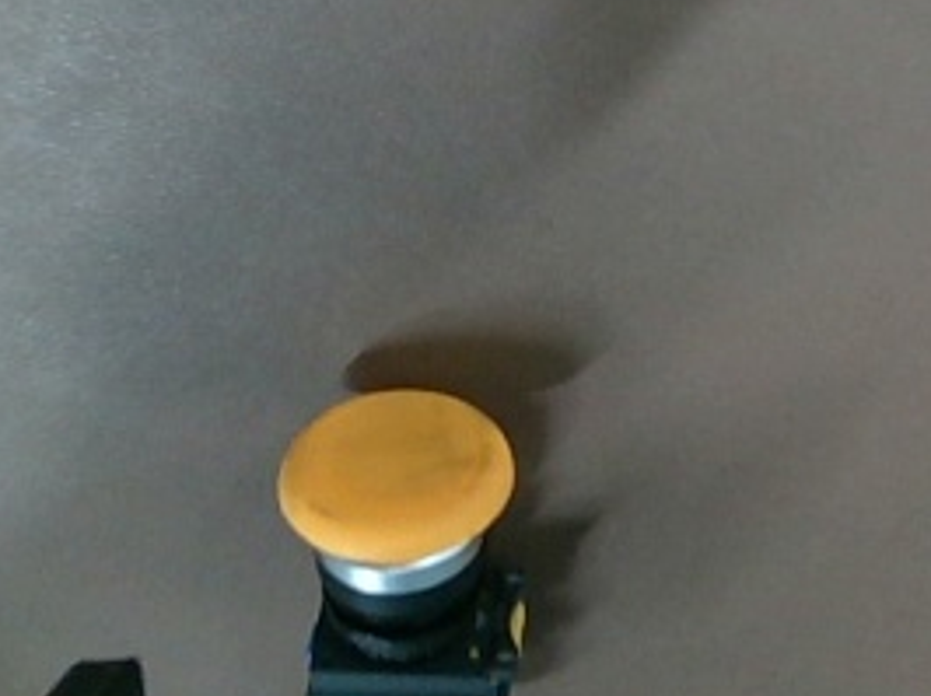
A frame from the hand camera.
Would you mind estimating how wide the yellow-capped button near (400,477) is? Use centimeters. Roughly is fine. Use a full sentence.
The yellow-capped button near (400,477) is approximately 4 centimeters in width.
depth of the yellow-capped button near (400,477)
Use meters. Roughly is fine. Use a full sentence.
Relative to the camera, the yellow-capped button near (400,477) sits at a depth of 0.22 meters.
